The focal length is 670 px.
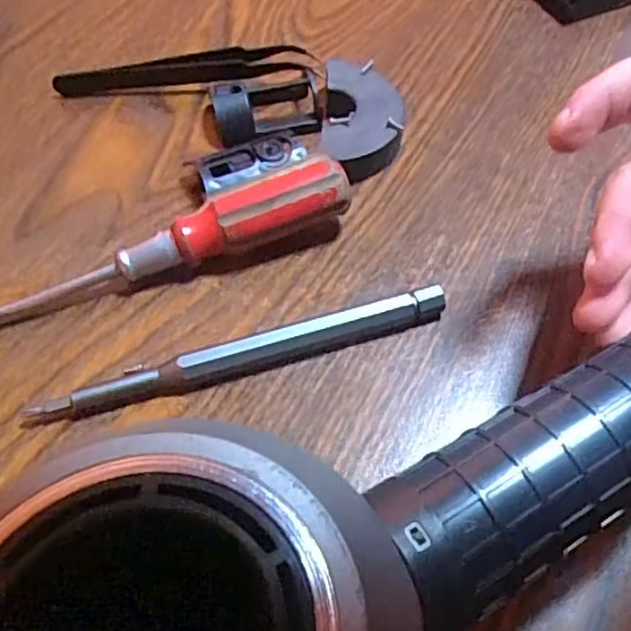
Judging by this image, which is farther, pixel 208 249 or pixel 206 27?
pixel 206 27

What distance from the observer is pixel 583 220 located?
0.844 feet

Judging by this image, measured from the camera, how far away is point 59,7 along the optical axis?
33.3cm

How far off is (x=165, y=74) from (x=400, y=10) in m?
0.13

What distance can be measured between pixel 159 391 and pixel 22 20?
0.21 meters

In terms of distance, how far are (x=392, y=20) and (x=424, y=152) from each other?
0.316ft

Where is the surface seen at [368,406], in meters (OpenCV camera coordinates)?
(0.018, 0.030, 0.214)

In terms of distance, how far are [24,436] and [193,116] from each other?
0.15 meters

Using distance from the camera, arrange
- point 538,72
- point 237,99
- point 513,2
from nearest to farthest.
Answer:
point 237,99
point 538,72
point 513,2

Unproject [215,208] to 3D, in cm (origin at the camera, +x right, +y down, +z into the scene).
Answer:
(-3.4, -3.7, 23.7)

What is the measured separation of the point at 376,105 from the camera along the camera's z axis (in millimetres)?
280

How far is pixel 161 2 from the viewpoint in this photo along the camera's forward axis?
339 mm

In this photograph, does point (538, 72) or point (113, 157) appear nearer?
point (113, 157)

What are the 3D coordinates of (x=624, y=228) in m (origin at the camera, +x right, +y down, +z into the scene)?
(0.085, -0.024, 0.179)

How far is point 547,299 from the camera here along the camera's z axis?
0.776 feet

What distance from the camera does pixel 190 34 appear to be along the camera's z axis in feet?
1.09

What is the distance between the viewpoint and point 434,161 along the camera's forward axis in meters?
0.28

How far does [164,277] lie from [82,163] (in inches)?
2.87

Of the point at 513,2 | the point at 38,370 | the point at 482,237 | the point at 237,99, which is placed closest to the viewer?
the point at 38,370

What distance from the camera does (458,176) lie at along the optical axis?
276mm

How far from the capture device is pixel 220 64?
301 mm

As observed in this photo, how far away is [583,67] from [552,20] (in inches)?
1.45

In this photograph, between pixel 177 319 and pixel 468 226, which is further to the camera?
pixel 468 226
